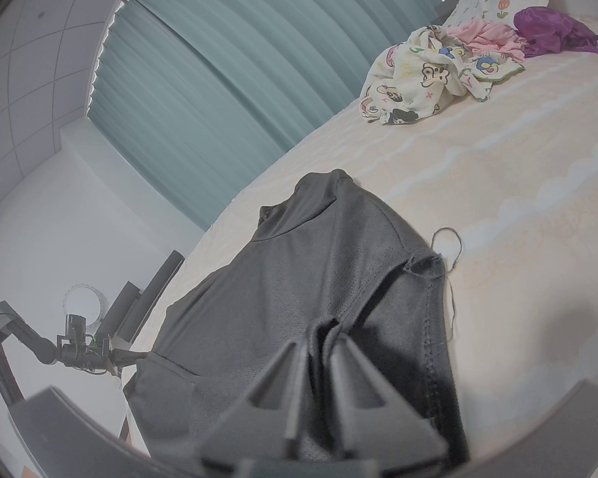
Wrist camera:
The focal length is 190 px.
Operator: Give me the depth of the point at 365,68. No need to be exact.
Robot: ~98 cm
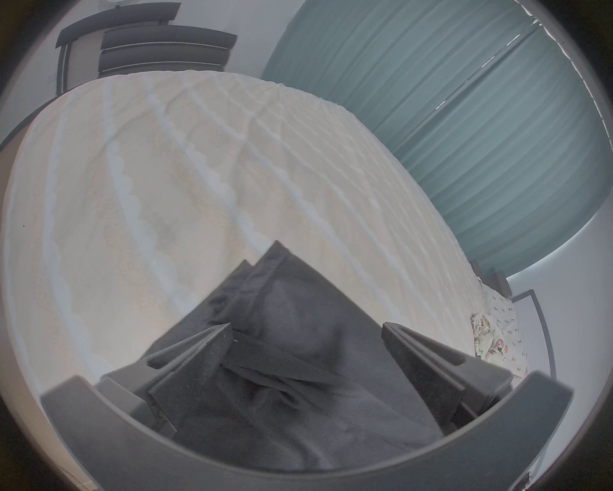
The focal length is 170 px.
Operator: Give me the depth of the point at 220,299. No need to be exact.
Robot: ~10 cm
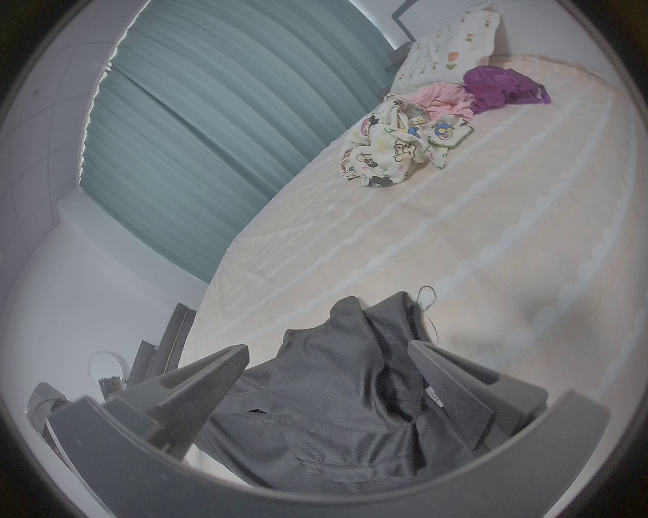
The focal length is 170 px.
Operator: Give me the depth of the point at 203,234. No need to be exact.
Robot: ~176 cm
